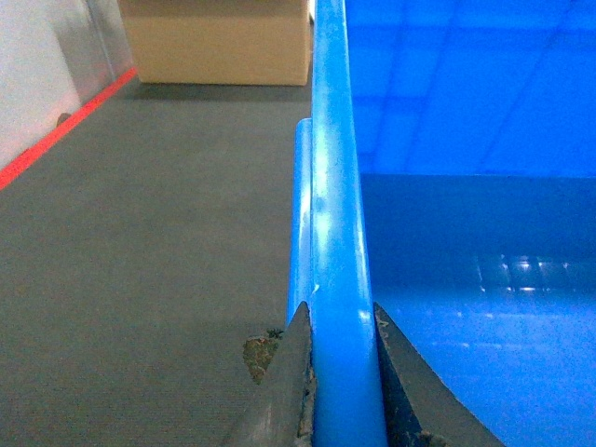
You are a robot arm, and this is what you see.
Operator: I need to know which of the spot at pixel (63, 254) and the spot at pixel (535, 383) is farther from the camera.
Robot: the spot at pixel (63, 254)
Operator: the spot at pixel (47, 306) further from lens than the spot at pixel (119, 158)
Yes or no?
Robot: no
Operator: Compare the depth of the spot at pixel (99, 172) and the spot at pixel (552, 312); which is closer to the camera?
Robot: the spot at pixel (552, 312)
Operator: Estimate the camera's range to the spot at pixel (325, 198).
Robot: about 116 mm
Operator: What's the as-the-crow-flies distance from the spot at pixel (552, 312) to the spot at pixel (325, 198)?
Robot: about 239 mm
